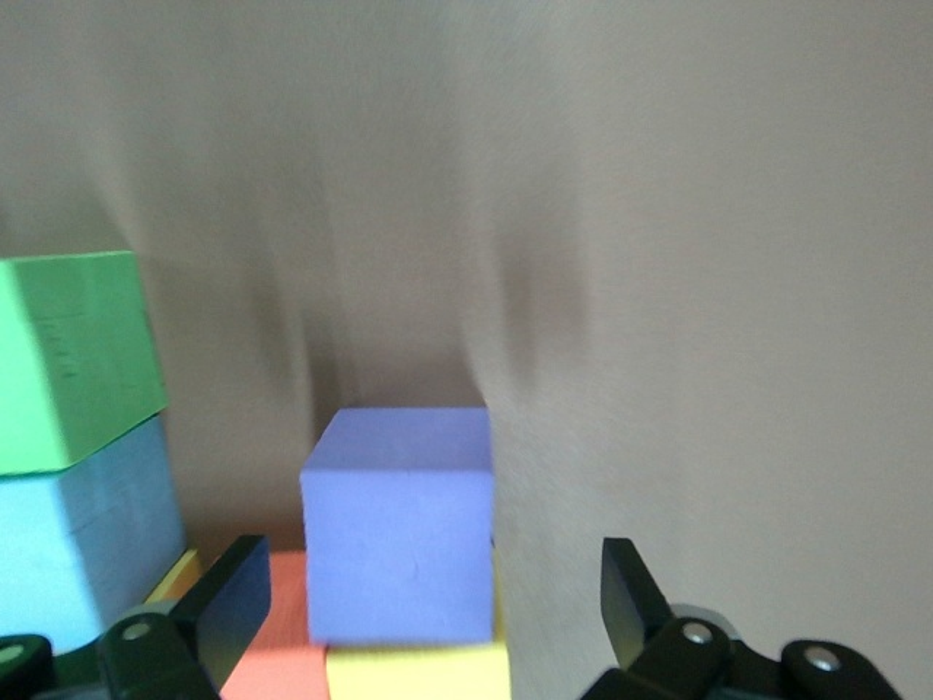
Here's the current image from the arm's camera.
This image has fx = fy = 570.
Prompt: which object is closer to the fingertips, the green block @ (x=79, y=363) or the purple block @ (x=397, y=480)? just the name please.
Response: purple block

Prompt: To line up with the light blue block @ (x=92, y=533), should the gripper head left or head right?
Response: left

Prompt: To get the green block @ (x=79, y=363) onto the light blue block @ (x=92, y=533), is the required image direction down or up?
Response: down

